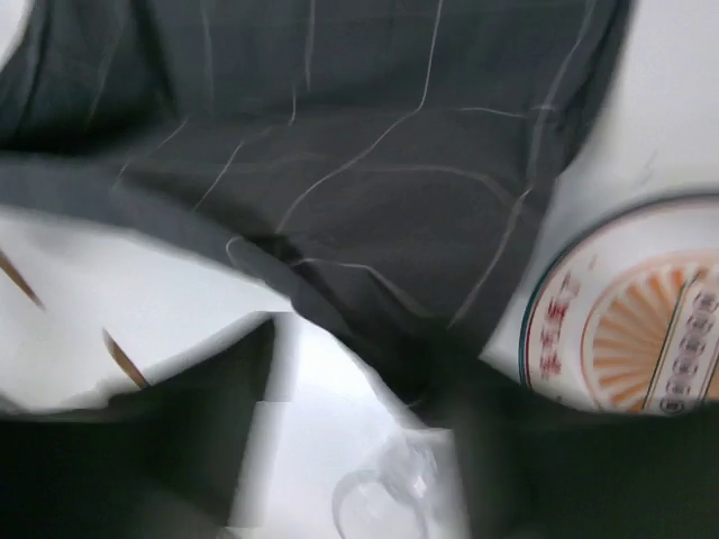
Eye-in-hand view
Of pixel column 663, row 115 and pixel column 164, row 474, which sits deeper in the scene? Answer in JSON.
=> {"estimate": "pixel column 663, row 115"}
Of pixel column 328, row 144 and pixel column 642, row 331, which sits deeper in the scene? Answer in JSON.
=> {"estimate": "pixel column 328, row 144"}
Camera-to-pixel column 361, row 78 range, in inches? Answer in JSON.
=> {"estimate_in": 12.5}
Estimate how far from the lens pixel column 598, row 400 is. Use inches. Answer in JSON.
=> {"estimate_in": 11.3}
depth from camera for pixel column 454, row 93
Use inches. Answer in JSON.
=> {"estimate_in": 11.8}
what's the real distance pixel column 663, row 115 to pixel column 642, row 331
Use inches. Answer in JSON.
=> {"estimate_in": 5.2}
